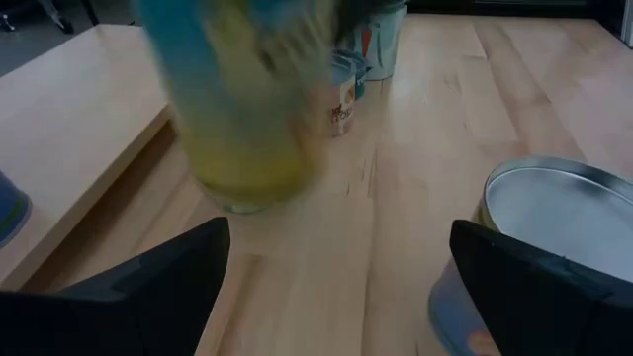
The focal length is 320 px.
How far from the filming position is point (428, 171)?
28.1 centimetres

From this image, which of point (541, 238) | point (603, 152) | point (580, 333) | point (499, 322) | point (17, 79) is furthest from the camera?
point (17, 79)

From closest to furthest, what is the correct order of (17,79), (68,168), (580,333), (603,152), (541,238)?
1. (580,333)
2. (541,238)
3. (68,168)
4. (603,152)
5. (17,79)

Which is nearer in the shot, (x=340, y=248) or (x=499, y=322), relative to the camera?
(x=499, y=322)

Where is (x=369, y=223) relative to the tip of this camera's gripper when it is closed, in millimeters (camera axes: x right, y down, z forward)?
(28, 13, 133)

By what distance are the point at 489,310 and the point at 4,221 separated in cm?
24.7

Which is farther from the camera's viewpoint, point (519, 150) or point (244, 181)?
point (519, 150)

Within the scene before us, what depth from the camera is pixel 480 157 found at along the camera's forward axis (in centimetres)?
29.2

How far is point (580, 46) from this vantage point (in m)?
0.458

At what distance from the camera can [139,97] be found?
0.974ft

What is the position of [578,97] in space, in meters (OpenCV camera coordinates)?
(0.296, -0.096, 0.361)

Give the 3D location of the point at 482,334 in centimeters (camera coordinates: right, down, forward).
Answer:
(7.6, 7.1, 14.8)

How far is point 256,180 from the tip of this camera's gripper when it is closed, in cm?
4.4

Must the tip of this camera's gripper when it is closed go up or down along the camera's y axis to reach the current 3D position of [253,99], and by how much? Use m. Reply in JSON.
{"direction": "up", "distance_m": 0.045}

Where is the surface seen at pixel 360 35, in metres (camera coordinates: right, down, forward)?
(0.047, -0.165, 0.359)

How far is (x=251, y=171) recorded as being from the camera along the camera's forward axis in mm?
125

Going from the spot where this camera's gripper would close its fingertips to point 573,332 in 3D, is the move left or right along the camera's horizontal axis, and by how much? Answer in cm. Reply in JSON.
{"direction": "right", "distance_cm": 4.2}

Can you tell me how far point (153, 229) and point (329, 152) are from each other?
0.162m

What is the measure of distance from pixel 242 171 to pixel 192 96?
0.111 feet

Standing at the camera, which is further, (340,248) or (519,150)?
(519,150)

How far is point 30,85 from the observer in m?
0.314

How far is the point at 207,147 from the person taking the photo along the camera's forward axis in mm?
121

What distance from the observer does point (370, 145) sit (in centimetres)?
30.7

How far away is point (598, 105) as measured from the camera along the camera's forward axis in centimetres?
34.9

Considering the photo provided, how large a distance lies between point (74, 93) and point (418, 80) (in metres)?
0.372

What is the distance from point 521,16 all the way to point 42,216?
0.704 meters

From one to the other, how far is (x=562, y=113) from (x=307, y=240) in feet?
1.024
